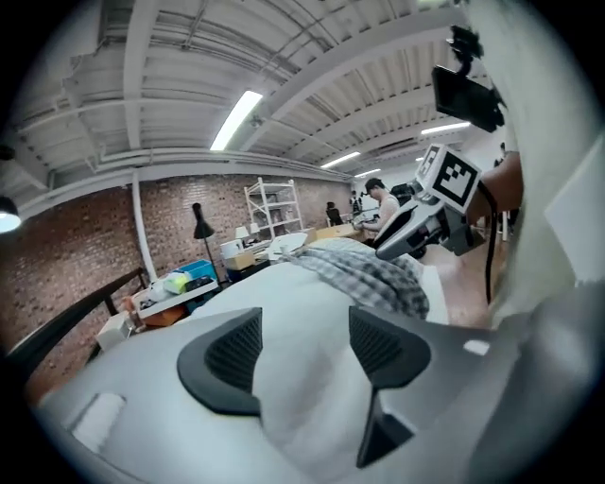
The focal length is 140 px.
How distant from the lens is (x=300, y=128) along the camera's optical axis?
2.65 metres

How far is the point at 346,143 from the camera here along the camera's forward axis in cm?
379.3

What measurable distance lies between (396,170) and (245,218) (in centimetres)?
580.2

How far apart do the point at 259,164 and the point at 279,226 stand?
5.525ft

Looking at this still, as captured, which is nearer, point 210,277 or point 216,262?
point 210,277

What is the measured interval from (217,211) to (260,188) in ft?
3.18

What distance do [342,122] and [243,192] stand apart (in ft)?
8.86

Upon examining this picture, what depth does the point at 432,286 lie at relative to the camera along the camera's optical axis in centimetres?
34.9

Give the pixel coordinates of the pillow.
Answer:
(285, 312)

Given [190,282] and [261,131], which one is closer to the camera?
[190,282]

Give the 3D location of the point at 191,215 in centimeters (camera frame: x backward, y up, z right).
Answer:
(-217.5, 43.8, -208.7)

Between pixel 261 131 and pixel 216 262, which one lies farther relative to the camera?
pixel 216 262

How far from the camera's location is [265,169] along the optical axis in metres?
3.41

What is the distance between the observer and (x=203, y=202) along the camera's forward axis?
2353mm

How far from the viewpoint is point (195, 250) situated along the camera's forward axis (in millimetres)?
2196

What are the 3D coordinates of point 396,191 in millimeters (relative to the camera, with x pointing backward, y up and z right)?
(-2098, 798, 1503)

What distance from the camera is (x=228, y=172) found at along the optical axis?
2698mm

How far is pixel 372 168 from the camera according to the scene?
5.33 m
